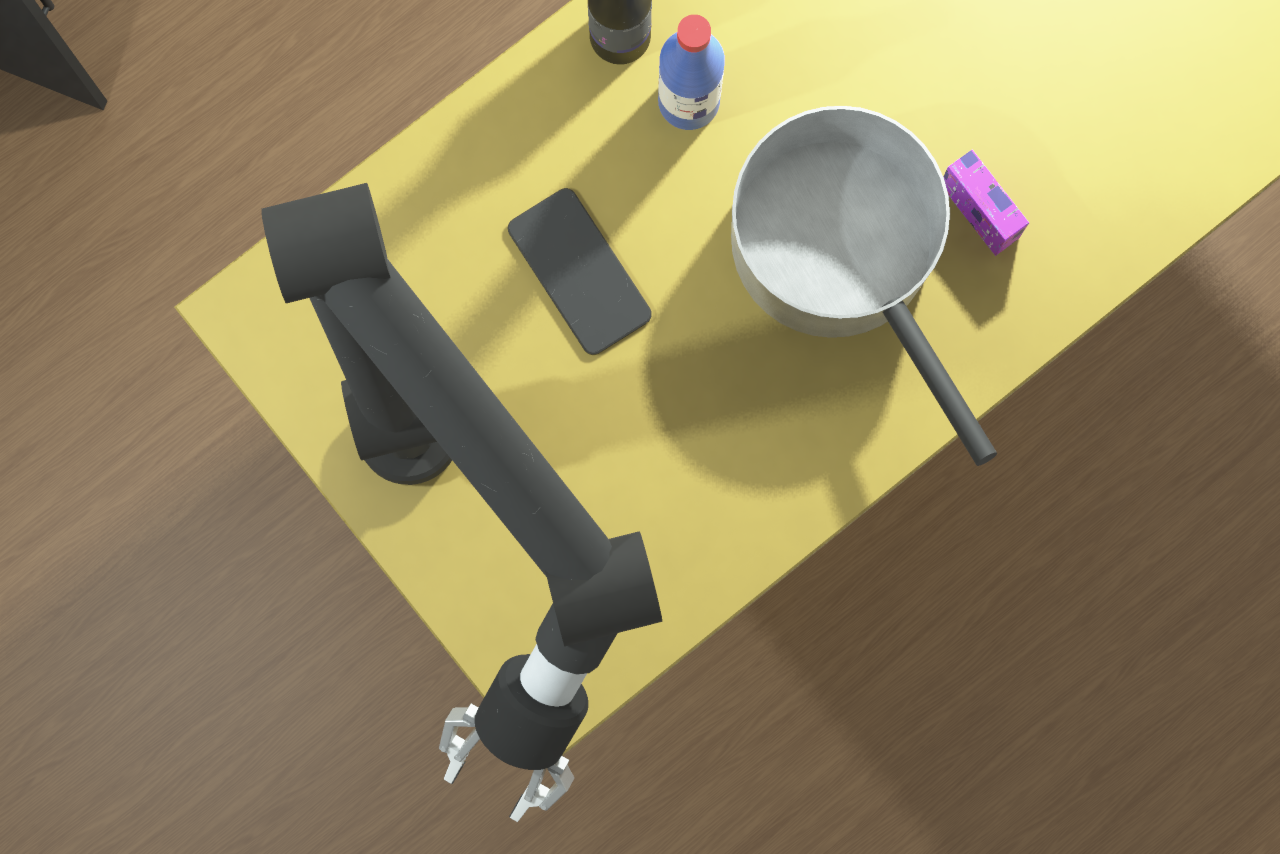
(1) Measured side to side, is the phone larger than 0.1 feet?
Solution: yes
